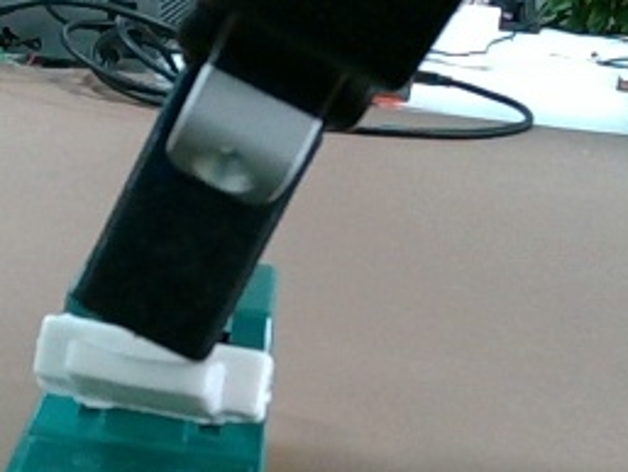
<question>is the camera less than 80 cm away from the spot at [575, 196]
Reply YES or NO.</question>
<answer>YES.</answer>
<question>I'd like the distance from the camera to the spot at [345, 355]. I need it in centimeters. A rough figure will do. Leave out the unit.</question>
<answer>28</answer>
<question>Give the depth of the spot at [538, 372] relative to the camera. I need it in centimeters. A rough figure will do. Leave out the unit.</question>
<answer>29</answer>
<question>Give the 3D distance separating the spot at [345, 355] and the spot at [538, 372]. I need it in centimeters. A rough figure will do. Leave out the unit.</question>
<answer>6</answer>
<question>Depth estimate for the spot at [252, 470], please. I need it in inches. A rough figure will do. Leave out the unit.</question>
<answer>6</answer>
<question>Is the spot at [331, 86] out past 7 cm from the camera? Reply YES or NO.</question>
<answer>YES.</answer>
